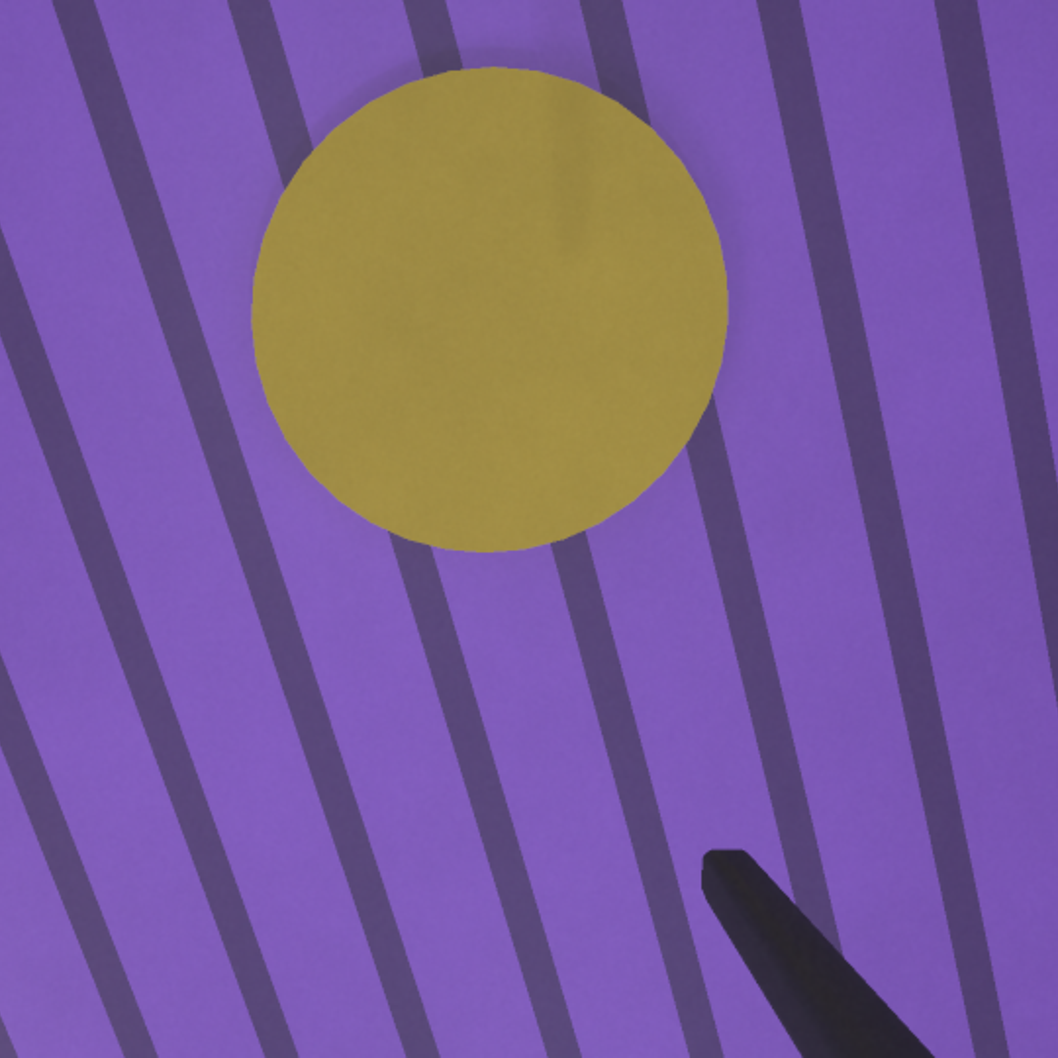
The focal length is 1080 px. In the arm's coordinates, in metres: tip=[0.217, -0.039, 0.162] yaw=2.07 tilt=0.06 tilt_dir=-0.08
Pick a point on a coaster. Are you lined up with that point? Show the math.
Coaster: pixel (488, 310)
Going straight down, the gripper lands at: (339, 659)
Gap right in the picture ~ 0.030 m
Gap up in the picture ~ 0.069 m
Picture right, in the arm's axes = (cos(yaw), sin(yaw)) = (cos(2.07), sin(2.07)) = (-0.479, 0.878)
Picture up, in the arm's axes = (-sin(yaw), cos(yaw)) = (-0.878, -0.479)
Move = gap right * picture right + gap up * picture up = 0.030 * (-0.479, 0.878) + 0.069 * (-0.878, -0.479) = (-0.075, -0.007) m
New position = tip + move = (0.217, -0.039) + (-0.075, -0.007) = (0.142, -0.046) m
Distance to move = sqrt((-0.075)**2 + (-0.007)**2) = 0.075 m
Lined up (within 0.02 m)? 0.075 >= 0.02, so no
